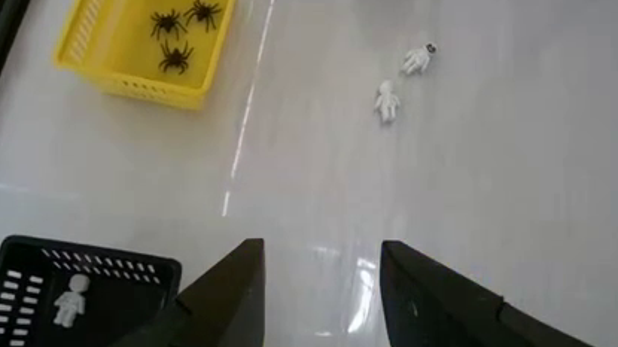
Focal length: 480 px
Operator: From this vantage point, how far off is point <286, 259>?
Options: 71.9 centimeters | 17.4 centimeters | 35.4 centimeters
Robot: 35.4 centimeters
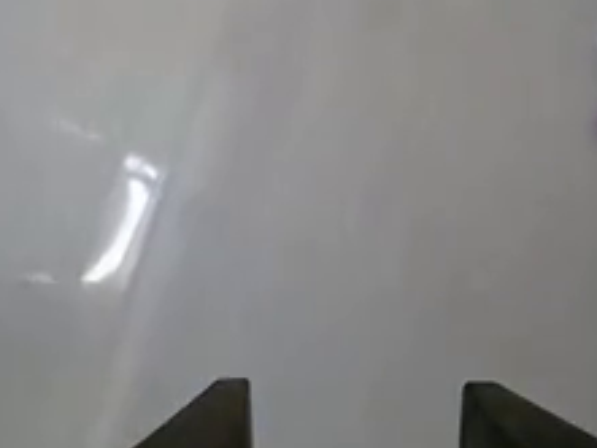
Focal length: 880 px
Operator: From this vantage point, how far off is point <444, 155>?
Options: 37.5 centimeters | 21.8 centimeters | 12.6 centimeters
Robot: 37.5 centimeters
